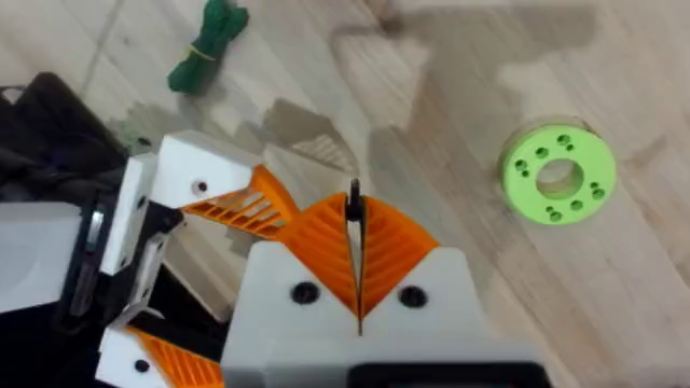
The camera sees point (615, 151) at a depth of 34 cm.
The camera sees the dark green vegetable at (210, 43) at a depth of 34 cm.
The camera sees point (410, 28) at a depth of 33 cm.
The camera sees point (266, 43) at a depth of 35 cm.
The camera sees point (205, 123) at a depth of 39 cm.
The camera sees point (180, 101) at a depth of 39 cm.
